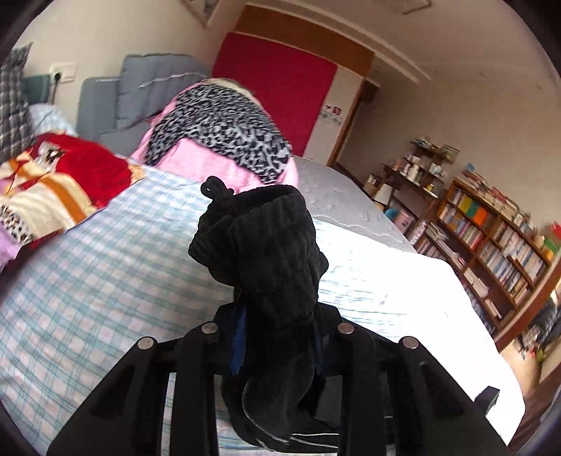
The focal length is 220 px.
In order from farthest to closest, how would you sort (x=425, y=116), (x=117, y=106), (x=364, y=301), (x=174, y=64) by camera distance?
(x=425, y=116) → (x=174, y=64) → (x=117, y=106) → (x=364, y=301)

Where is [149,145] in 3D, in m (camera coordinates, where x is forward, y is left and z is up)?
(0.884, 0.647, 0.428)

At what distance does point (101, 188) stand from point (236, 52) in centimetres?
341.6

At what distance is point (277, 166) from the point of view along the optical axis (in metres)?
0.92

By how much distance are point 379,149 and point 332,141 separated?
3.817 feet

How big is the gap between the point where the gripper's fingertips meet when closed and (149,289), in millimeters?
259

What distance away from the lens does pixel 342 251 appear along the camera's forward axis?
0.59m

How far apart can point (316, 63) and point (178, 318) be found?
371.9 cm

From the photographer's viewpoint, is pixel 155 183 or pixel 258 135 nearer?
pixel 155 183

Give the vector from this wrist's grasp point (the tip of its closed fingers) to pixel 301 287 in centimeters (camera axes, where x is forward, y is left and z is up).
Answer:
(-3.0, -1.1, 0.8)

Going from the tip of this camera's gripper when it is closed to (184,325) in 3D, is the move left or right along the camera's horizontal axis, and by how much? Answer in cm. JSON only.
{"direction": "left", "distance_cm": 13.4}

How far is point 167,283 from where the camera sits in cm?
31.2

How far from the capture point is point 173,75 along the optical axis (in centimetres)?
110.3

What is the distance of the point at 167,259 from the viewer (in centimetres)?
35.6

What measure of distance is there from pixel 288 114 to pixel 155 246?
10.727 ft

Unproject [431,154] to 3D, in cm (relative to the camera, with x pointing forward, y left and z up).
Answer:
(254.5, -233.6, 117.6)

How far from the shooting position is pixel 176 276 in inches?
13.16

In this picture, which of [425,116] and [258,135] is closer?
[258,135]

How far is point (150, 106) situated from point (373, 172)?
4057 millimetres

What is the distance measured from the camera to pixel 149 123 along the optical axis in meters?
1.05

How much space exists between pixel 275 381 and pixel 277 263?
0.208 feet

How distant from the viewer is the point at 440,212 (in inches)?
84.59

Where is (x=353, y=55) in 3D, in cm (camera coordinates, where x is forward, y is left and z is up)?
(267.0, -131.5, 307.8)

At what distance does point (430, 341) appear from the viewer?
1.294 feet

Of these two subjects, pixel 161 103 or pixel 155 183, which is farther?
pixel 161 103

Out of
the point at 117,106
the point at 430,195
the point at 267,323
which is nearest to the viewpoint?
the point at 267,323

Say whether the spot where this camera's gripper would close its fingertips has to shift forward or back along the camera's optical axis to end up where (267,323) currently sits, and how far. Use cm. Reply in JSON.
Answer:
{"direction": "back", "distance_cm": 3.1}
